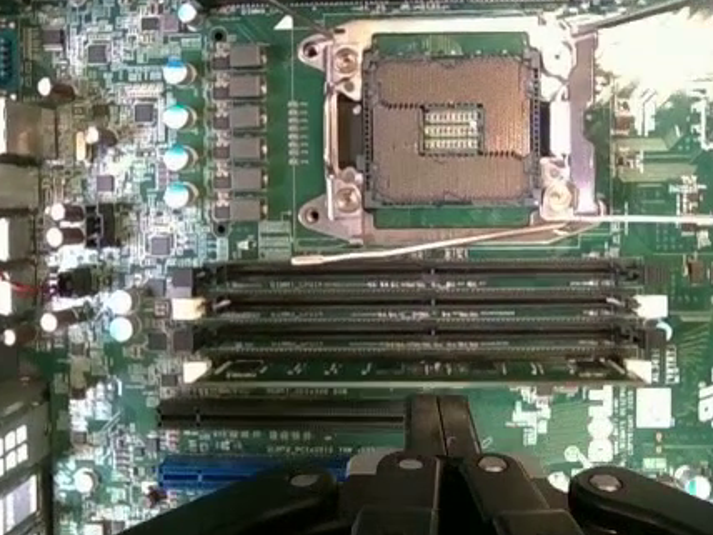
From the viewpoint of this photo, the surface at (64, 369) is twenty-four centimetres away.
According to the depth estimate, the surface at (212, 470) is twenty-three centimetres from the camera.
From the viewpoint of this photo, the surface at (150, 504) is twenty-four centimetres away.
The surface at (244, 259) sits twenty-three centimetres from the camera.
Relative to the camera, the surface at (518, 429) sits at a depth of twenty-two centimetres.
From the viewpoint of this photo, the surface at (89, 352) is twenty-four centimetres away.
